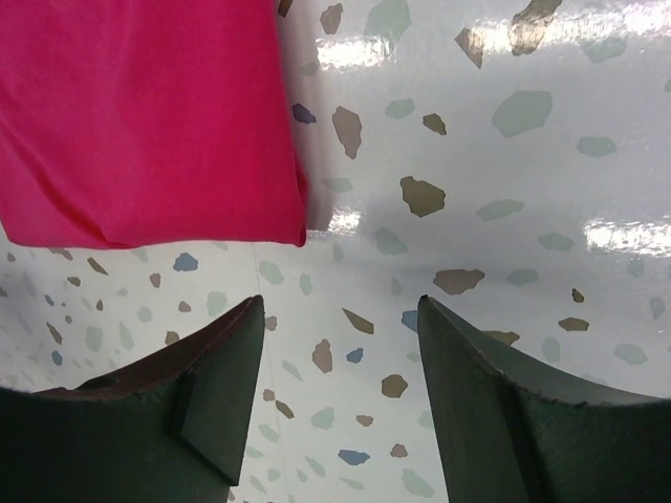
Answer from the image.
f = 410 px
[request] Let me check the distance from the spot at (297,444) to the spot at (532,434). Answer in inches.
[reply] 8.5 in.
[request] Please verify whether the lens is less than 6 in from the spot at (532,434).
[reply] Yes.
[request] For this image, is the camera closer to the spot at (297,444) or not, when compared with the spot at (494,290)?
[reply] No.
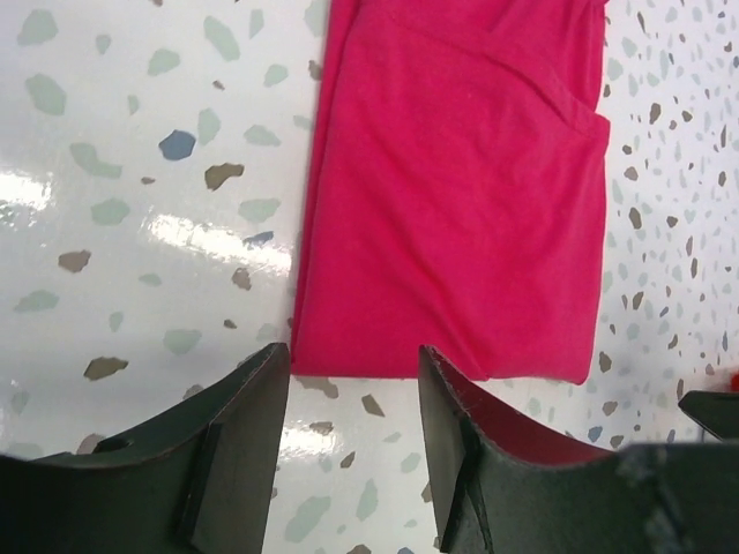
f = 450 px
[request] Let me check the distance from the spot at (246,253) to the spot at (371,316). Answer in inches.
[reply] 2.7 in.
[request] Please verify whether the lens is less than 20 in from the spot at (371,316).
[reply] Yes.
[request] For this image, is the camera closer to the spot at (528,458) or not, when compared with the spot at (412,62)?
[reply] Yes.
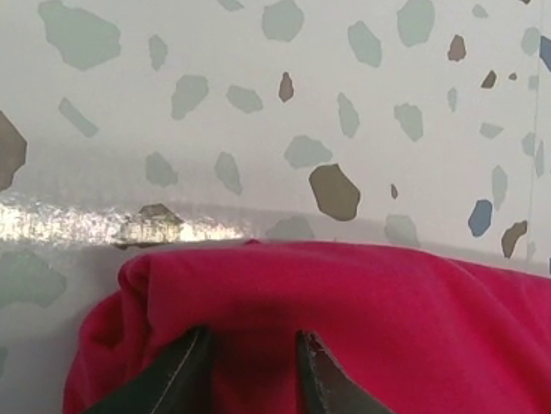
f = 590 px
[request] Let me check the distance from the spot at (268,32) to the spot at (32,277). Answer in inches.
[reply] 3.7 in.
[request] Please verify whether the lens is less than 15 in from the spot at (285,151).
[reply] Yes.
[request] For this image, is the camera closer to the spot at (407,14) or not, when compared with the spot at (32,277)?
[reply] No.
